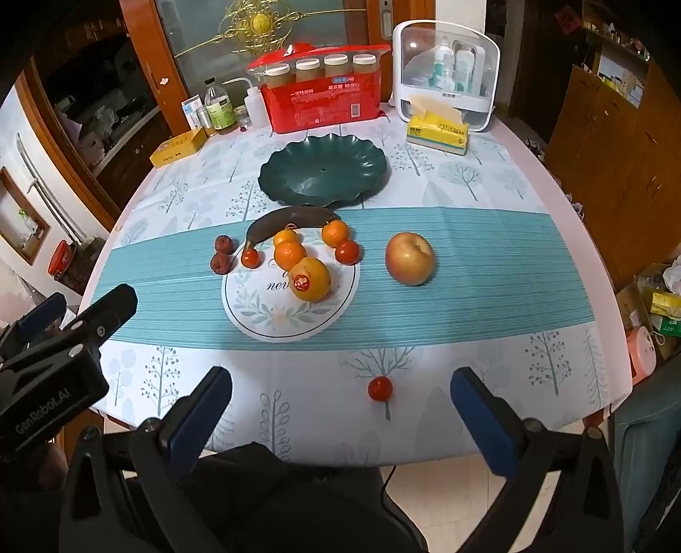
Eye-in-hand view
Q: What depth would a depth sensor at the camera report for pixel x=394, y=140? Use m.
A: It's about 0.508 m away.
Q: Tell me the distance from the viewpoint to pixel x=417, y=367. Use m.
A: 0.282 m, roughly.
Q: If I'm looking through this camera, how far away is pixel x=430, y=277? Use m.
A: Approximately 0.336 m.
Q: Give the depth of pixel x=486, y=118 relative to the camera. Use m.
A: I'd say 0.477 m.
